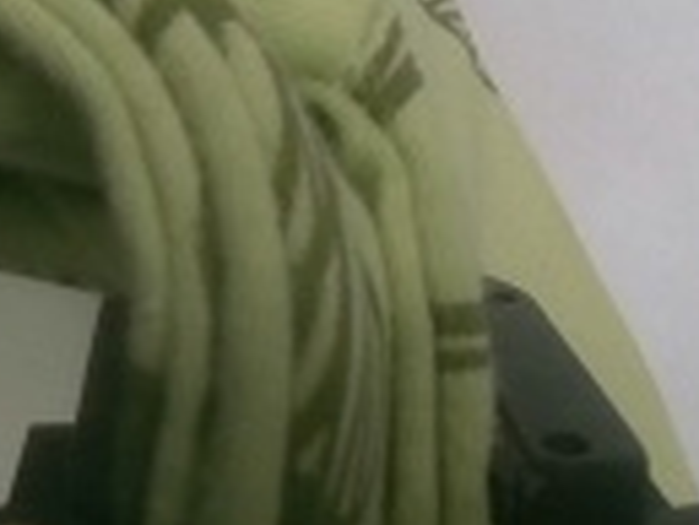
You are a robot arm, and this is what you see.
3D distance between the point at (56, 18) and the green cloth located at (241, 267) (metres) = 0.019
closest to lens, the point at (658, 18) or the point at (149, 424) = point at (149, 424)
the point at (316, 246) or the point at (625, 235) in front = point at (316, 246)
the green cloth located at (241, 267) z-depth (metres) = 0.071
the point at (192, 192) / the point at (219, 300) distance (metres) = 0.007
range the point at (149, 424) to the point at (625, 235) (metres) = 0.238
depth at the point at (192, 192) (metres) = 0.071
